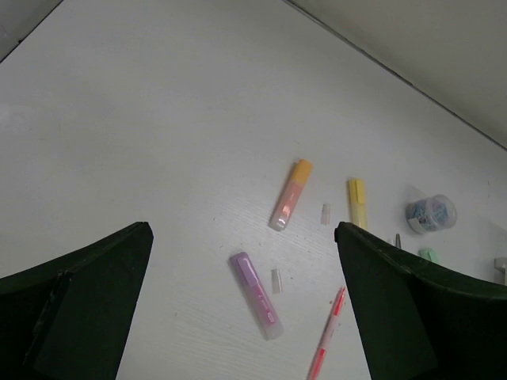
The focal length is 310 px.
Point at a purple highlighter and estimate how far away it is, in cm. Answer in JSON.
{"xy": [259, 301], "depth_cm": 40.0}
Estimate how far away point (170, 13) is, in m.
0.490
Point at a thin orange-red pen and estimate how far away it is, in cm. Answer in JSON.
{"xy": [341, 297], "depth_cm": 45.4}
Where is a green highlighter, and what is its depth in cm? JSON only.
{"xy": [426, 251], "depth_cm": 53.2}
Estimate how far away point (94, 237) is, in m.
0.364
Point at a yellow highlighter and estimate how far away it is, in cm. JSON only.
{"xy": [356, 185], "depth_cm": 50.7}
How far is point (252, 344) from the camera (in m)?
0.394
